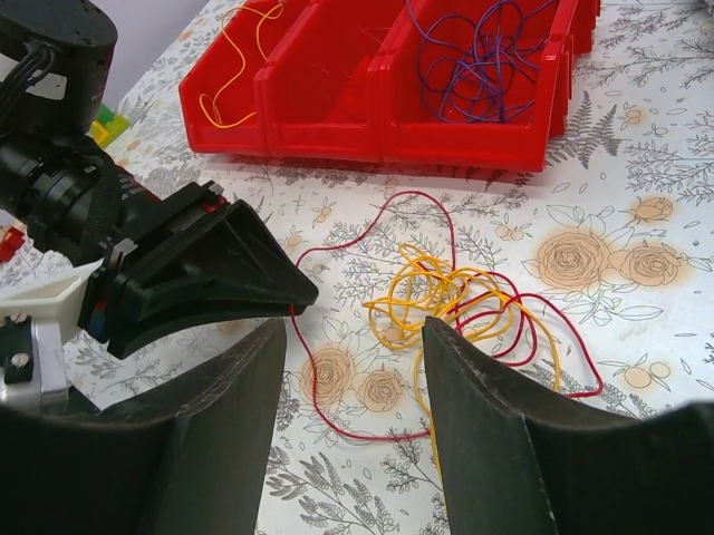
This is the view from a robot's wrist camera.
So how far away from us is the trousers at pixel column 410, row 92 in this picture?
trousers not found
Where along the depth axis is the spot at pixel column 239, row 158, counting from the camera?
473 mm
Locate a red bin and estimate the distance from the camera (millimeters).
column 336, row 127, 353 mm
